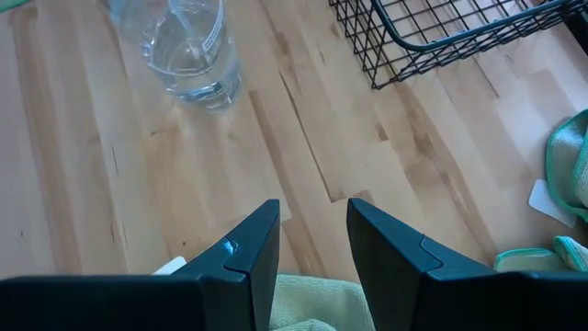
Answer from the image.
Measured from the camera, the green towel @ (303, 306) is 28.4 centimeters away.
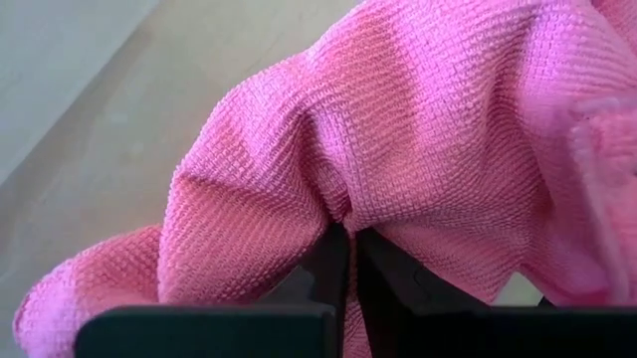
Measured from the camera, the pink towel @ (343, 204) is 9.8 centimeters away.
